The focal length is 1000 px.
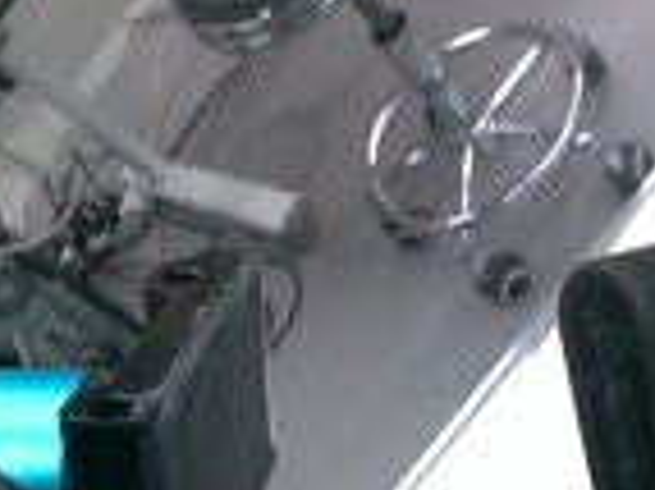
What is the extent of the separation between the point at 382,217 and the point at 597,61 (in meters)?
0.377

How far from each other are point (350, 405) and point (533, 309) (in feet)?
0.948

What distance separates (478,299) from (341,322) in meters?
0.231

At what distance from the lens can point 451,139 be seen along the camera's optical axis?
4.350 ft

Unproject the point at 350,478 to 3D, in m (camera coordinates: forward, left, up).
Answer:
(1.275, -0.032, -0.303)

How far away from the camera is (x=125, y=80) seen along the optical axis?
221.9cm

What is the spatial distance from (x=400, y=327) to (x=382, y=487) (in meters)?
0.224

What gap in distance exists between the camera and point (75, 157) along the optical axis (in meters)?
2.130

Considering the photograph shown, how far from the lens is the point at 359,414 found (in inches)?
51.79

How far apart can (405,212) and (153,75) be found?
0.931 meters

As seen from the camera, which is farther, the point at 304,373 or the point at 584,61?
the point at 304,373

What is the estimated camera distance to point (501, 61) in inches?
57.58

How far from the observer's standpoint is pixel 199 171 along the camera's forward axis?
5.693 ft

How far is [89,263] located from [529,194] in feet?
3.163

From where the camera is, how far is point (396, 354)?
132.6 cm

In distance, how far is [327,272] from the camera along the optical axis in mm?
1498

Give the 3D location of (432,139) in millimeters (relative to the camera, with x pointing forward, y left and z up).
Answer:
(1454, -157, 152)

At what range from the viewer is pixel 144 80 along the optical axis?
217.2cm

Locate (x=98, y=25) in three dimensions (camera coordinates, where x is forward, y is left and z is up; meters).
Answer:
(1.688, 0.364, 0.354)

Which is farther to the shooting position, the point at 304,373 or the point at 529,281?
the point at 304,373
